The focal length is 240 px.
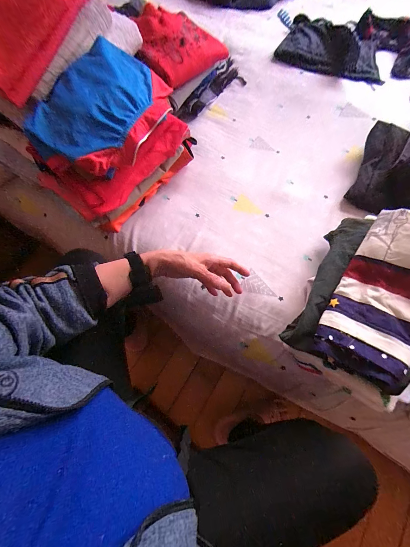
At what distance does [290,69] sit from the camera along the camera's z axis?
0.756 meters

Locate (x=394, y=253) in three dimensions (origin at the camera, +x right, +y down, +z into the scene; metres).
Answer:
(0.312, -0.033, 0.397)

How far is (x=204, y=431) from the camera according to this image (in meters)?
0.736

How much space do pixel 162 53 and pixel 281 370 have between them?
78.8cm

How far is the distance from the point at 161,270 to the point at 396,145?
0.629 meters

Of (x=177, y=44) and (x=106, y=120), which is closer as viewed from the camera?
(x=106, y=120)

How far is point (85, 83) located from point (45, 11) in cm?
13.0

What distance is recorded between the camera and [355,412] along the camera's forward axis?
1.583 ft

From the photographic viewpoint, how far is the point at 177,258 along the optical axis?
413 mm

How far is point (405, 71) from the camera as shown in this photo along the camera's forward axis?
0.759 metres

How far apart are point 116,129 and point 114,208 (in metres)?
0.144

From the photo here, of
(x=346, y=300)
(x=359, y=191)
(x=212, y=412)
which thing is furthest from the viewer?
(x=212, y=412)

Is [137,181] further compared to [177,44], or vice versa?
[177,44]

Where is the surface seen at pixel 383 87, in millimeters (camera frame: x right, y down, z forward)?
(545, -567, 736)

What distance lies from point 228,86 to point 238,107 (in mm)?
84

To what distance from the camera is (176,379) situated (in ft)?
2.676

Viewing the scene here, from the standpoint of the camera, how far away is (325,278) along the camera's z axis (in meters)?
0.451

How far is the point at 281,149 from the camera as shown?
68.0cm

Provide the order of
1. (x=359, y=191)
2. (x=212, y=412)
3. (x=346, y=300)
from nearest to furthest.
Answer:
(x=346, y=300) < (x=359, y=191) < (x=212, y=412)

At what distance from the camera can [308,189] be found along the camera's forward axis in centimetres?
62.2

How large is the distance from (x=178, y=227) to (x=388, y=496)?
1040 millimetres

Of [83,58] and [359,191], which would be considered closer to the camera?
[83,58]

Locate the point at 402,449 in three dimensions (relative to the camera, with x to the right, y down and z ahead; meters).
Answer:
(0.391, 0.348, 0.478)
